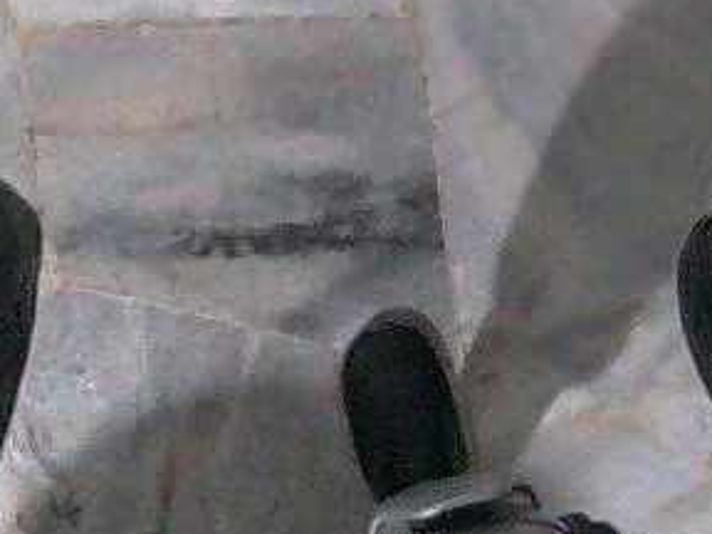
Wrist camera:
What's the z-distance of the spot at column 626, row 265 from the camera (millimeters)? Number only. 670
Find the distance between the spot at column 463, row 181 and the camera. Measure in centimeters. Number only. 66.3
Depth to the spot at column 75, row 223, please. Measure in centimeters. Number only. 65.3
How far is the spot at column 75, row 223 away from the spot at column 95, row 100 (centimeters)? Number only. 8.3
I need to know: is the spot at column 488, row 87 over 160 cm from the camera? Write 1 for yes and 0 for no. 0
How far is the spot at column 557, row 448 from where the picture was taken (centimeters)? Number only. 67.0
